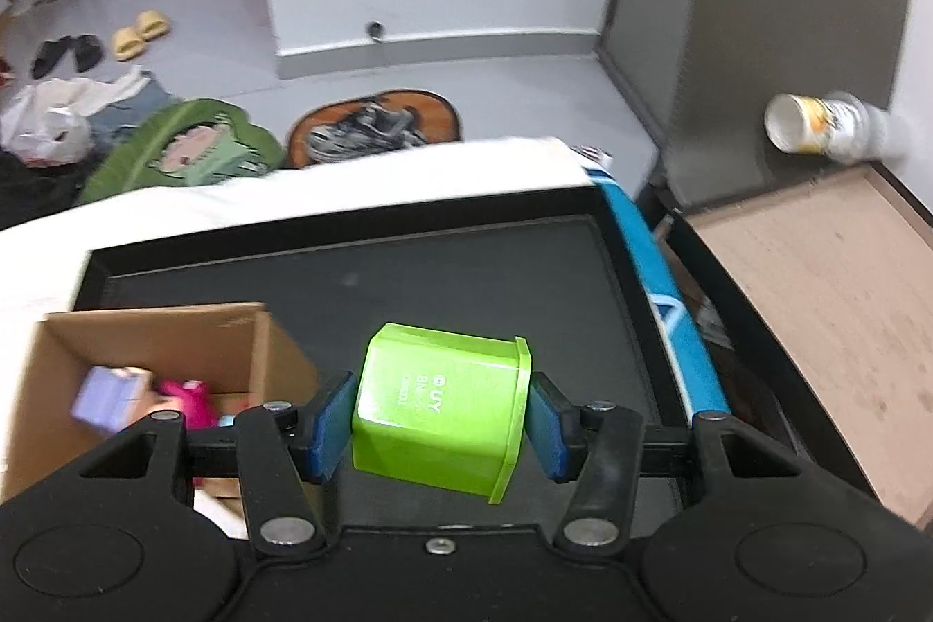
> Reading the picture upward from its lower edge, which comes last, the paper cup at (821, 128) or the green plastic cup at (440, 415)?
the paper cup
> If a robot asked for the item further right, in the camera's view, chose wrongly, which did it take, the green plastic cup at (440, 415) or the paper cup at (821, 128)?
the green plastic cup
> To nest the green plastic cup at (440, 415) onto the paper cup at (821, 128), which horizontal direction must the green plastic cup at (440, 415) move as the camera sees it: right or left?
right
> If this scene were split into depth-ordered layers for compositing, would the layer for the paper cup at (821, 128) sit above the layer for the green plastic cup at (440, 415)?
no
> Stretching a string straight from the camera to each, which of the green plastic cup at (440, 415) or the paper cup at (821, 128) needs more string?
the paper cup
